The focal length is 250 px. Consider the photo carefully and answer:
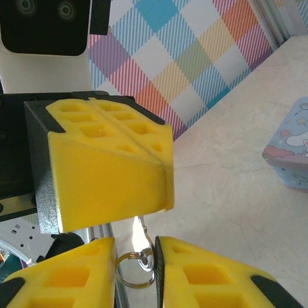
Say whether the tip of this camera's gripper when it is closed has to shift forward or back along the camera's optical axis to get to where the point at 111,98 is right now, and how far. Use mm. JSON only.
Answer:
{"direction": "forward", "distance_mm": 31}

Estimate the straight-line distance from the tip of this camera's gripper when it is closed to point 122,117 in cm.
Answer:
5.2

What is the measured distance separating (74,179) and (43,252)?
0.412 m

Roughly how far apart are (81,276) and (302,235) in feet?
1.165

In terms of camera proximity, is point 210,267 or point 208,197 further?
point 208,197

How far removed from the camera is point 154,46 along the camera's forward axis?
68.7 centimetres

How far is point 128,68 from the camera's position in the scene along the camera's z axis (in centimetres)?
68.4

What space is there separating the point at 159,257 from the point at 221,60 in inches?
30.36

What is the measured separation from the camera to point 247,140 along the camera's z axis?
1.769 ft

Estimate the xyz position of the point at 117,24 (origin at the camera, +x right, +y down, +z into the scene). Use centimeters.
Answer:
(-9.3, -33.3, 63.8)

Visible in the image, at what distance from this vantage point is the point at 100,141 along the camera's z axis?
0.077 meters

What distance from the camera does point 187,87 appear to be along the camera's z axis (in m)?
0.756

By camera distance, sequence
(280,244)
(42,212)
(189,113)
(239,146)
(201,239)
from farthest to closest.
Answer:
(189,113)
(239,146)
(201,239)
(280,244)
(42,212)

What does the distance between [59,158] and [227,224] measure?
40.1 centimetres

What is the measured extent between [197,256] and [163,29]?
27.75 inches

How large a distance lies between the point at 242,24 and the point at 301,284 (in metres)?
0.684

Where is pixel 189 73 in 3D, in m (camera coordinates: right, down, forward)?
(0.102, -0.234, 0.743)

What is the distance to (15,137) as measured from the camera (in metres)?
0.115

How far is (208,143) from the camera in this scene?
622 millimetres

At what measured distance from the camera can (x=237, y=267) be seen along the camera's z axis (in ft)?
0.229

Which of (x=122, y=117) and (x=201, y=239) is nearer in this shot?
(x=122, y=117)

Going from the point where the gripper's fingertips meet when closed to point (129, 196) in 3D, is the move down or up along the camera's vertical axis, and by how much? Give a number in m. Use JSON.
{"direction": "up", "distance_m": 0.023}

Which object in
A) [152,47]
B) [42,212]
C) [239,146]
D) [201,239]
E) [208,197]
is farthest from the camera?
[152,47]

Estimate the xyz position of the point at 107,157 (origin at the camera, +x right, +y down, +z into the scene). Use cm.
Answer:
(-1.4, 0.1, 7.2)

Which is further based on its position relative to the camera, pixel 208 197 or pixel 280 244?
pixel 208 197

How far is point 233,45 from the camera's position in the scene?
756 millimetres

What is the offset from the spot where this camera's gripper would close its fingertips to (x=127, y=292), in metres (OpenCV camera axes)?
(-0.042, 0.218, 0.362)
